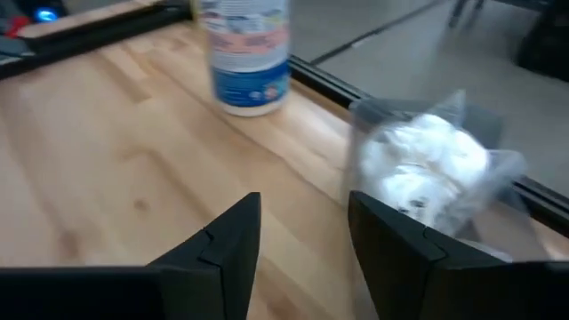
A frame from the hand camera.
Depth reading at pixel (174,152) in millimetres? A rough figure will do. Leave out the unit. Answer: 346
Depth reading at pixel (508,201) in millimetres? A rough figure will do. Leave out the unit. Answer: 287
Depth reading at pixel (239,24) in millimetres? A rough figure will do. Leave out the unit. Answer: 295
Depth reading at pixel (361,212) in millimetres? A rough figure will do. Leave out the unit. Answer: 93
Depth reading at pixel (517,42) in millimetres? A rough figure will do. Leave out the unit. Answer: 2340
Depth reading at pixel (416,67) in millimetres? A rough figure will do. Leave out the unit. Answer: 2095
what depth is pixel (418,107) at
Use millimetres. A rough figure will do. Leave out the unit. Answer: 281
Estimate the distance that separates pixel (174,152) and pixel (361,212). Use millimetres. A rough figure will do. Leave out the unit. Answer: 297
